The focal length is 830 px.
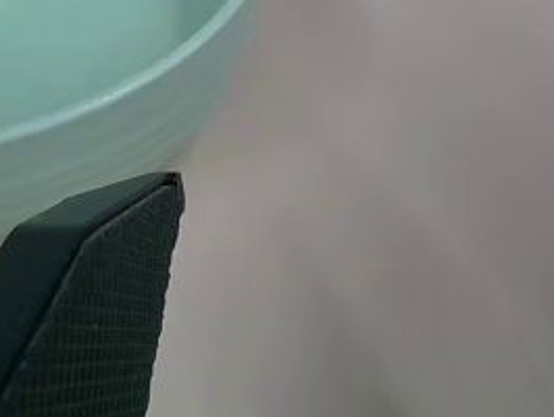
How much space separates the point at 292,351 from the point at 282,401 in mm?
11

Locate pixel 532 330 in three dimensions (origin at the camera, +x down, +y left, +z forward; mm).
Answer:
(25, -53, 168)

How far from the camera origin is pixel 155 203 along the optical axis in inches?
3.73

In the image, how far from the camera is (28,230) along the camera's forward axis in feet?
0.262

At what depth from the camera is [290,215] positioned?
0.193m

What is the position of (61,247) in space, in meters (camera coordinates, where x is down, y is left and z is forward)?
(0.003, 0.019, 0.076)

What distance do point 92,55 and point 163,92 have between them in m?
0.073

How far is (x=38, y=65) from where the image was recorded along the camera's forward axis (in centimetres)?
22.8

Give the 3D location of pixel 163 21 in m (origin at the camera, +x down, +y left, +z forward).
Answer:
(-0.052, 0.031, 0.229)

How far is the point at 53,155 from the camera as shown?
0.155 metres

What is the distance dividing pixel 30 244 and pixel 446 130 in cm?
14.7

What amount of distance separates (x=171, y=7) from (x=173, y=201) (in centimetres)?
13.9

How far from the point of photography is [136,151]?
172mm

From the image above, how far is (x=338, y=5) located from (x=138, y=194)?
16.3 cm

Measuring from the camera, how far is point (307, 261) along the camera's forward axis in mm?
184

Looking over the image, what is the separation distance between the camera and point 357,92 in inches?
8.55

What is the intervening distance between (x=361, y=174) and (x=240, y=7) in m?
0.051

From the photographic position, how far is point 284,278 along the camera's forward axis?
0.182 meters
